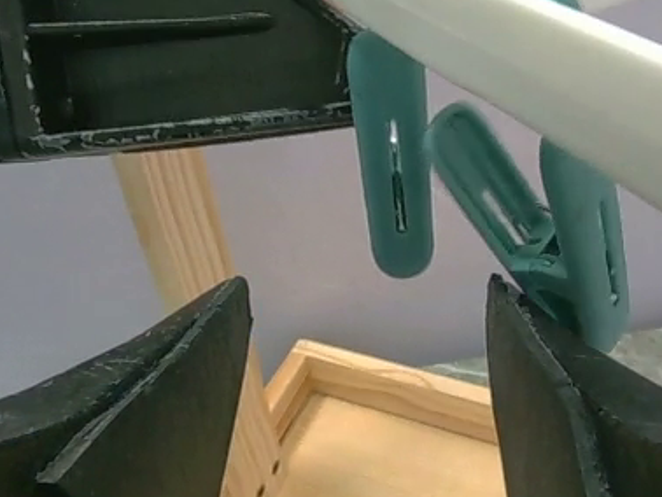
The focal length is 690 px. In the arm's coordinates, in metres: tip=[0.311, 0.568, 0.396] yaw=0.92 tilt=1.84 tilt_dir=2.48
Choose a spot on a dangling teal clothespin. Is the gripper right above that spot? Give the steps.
Dangling teal clothespin: pixel (384, 76)
Where the gripper would land: below the picture
Gap right in the picture ≈ 0.007 m
Gap up in the picture ≈ 0.010 m
Picture right, in the arm's axes = (cos(yaw), sin(yaw)) = (cos(0.92), sin(0.92)) = (0.606, 0.796)
Picture up, in the arm's axes = (-sin(yaw), cos(yaw)) = (-0.796, 0.606)
Move = gap right × picture right + gap up × picture up = 0.007 × (0.606, 0.796) + 0.010 × (-0.796, 0.606) = (-0.004, 0.012) m
Target = tip + move = (0.311, 0.568) + (-0.004, 0.012) = (0.307, 0.580) m
Length of the move = √((-0.004)² + 0.012²) = 0.013 m
Lined up (within 0.02 m)? 0.013 < 0.02, so yes
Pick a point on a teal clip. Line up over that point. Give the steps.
Teal clip: pixel (559, 249)
Where the gripper would land: below the picture
Gap right in the picture ≈ 0.037 m
Gap up in the picture ≈ -0.013 m, ignoring height (the point only appears above the landing spot because of the viewpoint)
Picture right, in the arm's axes = (cos(yaw), sin(yaw)) = (cos(0.92), sin(0.92)) = (0.606, 0.796)
Picture up, in the arm's axes = (-sin(yaw), cos(yaw)) = (-0.796, 0.606)
Move = gap right × picture right + gap up × picture up = 0.037 × (0.606, 0.796) + (-0.013) × (-0.796, 0.606) = (0.033, 0.022) m
Target = tip + move = (0.311, 0.568) + (0.033, 0.022) = (0.344, 0.590) m
Length of the move = √(0.033² + 0.022²) = 0.040 m
Lined up before moving (within 0.02 m)? 0.040 ≥ 0.02, so no
